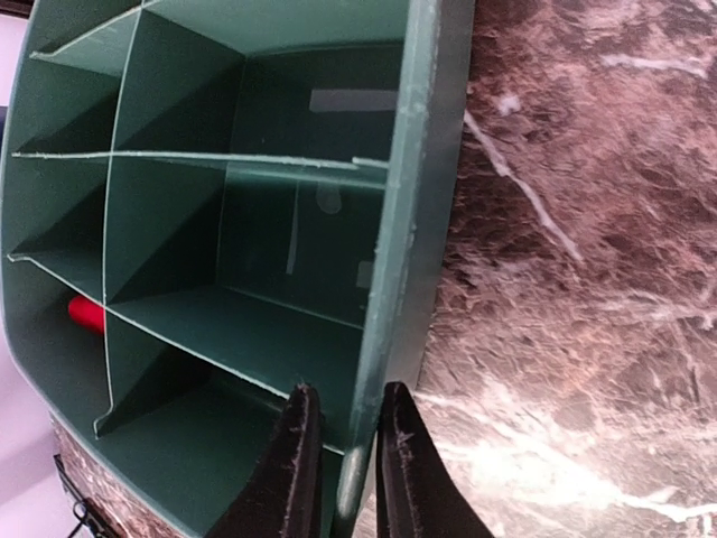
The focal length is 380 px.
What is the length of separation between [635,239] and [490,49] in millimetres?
87

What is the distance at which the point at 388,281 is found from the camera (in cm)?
6.6

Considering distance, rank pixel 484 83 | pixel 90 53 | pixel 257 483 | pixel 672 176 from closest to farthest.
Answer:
pixel 257 483 → pixel 672 176 → pixel 484 83 → pixel 90 53

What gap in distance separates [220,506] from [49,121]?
219mm

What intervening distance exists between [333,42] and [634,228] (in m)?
0.137

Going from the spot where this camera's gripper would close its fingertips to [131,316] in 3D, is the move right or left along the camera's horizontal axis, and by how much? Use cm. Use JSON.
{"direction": "left", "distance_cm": 8.2}

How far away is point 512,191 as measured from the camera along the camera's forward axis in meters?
0.125

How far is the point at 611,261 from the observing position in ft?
0.362

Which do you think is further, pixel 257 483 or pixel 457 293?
pixel 457 293

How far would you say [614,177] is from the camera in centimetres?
10.7

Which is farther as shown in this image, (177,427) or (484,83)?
(177,427)

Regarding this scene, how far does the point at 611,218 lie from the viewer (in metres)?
0.109

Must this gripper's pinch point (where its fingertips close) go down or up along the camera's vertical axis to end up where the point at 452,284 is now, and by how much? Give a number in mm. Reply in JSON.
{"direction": "up", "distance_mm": 25}

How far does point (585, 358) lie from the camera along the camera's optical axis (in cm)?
11.7

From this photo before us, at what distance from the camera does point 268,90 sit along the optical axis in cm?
16.4

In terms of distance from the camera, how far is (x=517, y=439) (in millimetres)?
131

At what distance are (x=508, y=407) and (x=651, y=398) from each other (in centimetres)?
5.7

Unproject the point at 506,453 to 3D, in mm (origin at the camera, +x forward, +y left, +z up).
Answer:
(134, -64, -74)

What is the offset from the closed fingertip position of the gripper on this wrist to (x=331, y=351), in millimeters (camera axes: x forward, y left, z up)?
(51, 7, 2)

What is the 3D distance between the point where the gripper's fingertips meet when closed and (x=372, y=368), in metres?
0.016

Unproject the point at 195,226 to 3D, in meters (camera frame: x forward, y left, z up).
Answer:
(0.167, 0.070, 0.020)

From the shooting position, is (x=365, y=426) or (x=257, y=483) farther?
(x=365, y=426)

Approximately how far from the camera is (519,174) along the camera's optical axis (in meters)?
0.123

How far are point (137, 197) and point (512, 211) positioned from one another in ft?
0.466

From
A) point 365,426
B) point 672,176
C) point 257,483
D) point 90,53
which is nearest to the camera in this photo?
point 257,483

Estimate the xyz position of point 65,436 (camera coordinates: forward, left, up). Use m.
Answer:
(0.408, 0.400, -0.236)

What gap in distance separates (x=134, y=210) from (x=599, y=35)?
189mm
